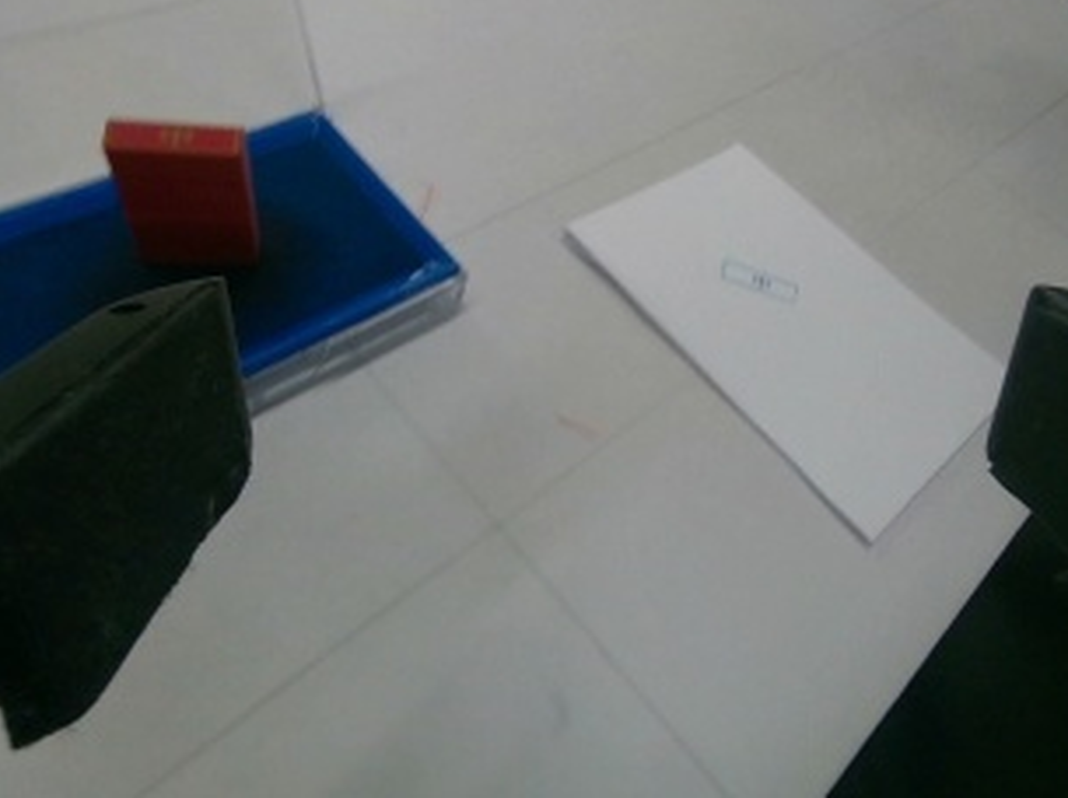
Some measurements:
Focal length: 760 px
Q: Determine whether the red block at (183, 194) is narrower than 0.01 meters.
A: no
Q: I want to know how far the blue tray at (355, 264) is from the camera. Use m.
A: 0.23 meters
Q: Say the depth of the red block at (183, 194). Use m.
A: 0.20 meters
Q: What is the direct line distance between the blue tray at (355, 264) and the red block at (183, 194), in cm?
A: 5 centimeters
